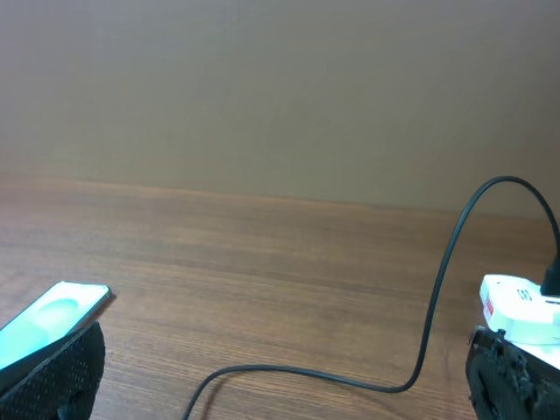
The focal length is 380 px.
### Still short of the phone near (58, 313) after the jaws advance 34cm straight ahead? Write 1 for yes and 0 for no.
0

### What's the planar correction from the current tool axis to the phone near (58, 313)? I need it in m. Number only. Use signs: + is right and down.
-0.224, 0.174

